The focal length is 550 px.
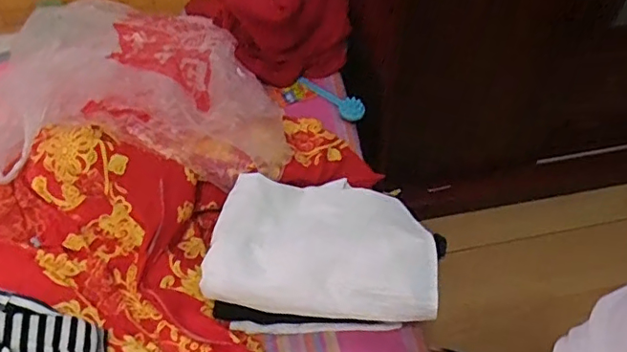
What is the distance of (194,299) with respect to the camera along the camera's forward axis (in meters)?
0.927

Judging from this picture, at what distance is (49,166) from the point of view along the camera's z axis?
877 mm

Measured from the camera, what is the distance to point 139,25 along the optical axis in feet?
3.449

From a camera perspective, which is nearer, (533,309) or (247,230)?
(247,230)

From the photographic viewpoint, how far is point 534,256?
5.074 feet

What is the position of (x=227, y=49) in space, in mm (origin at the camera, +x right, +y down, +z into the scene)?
(-154, -225, 974)

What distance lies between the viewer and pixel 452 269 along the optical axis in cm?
150.2

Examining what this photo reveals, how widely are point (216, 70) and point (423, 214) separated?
850 mm

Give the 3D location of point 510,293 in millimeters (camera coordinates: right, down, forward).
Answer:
(529, 314, 1465)

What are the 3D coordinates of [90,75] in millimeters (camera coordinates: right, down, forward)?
(-412, -186, 1010)

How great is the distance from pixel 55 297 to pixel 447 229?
108.7 cm

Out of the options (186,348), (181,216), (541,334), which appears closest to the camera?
(186,348)

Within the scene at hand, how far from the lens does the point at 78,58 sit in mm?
1001

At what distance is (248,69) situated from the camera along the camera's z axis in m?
1.187

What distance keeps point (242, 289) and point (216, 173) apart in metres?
0.235

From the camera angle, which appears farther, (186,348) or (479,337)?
(479,337)

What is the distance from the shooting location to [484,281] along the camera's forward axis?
4.847 feet

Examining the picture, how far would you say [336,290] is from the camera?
0.850 meters

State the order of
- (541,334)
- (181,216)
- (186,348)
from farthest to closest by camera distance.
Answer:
(541,334) > (181,216) > (186,348)

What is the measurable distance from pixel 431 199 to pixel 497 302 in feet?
1.072

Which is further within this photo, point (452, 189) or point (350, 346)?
point (452, 189)

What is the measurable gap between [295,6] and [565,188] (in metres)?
1.086

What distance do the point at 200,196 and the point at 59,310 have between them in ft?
1.033
